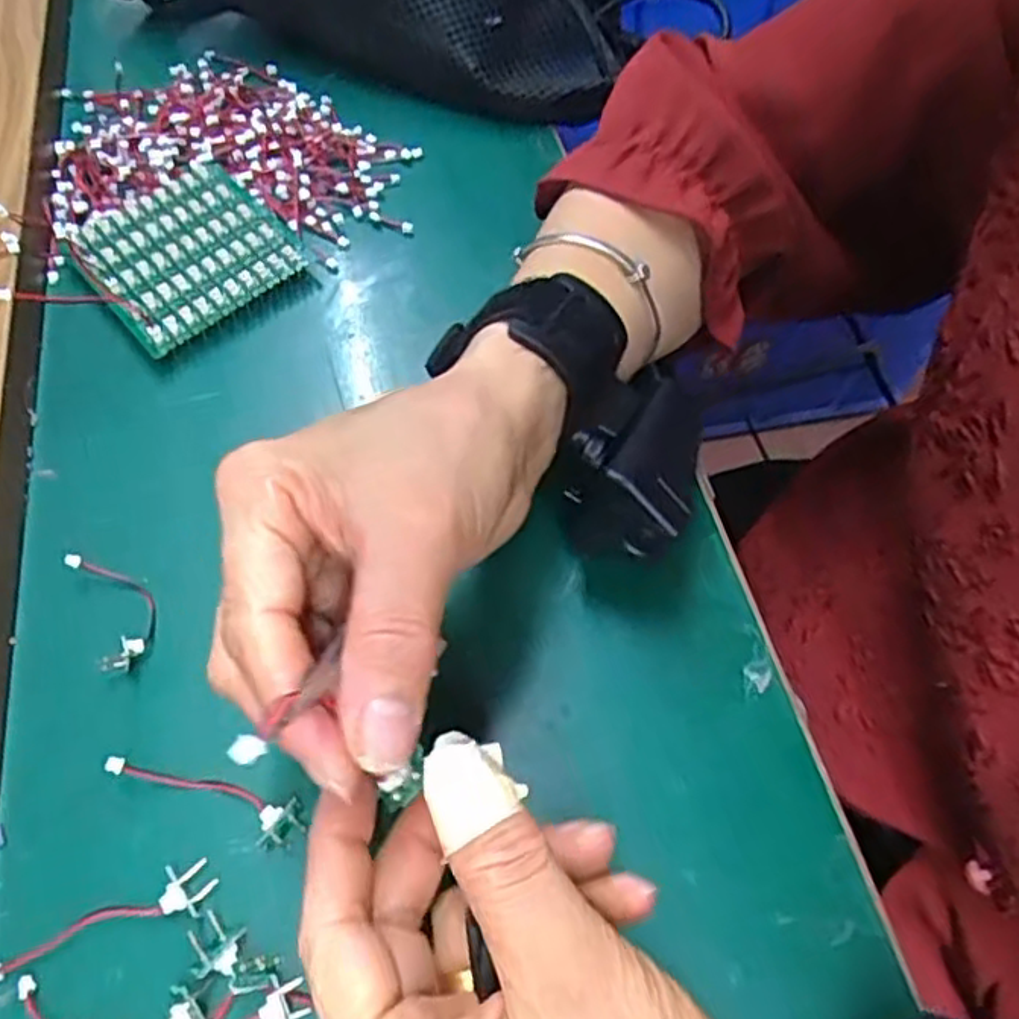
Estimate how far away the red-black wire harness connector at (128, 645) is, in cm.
29.8
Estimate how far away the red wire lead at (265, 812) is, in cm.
26.3
